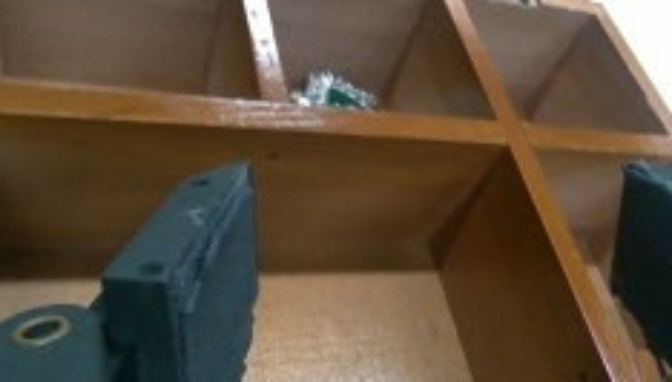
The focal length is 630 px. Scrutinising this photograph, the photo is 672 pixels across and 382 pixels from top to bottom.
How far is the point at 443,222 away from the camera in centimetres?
18.2

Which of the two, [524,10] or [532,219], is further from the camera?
[524,10]

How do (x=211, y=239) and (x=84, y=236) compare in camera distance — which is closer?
(x=211, y=239)

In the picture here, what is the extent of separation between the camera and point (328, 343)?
0.163m

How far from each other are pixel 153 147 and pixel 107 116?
12 mm

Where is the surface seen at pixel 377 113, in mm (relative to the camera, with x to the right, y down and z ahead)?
(10, -18, 146)

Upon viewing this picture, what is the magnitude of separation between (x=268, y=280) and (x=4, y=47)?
0.099 meters

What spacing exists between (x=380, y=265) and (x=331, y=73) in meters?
0.069

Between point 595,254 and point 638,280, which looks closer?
point 638,280

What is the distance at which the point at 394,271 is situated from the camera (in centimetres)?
18.2

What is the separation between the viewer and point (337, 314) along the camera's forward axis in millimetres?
169

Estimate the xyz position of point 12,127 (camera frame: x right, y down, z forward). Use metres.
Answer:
(-0.060, -0.012, 0.120)

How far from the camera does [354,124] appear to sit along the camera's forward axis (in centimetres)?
14.2

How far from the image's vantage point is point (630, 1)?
35.0cm

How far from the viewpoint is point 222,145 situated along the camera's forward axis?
135 millimetres

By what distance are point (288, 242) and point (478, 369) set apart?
0.062 m

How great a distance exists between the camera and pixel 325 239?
17.5cm

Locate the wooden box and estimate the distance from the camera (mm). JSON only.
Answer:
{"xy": [254, 113], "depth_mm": 135}
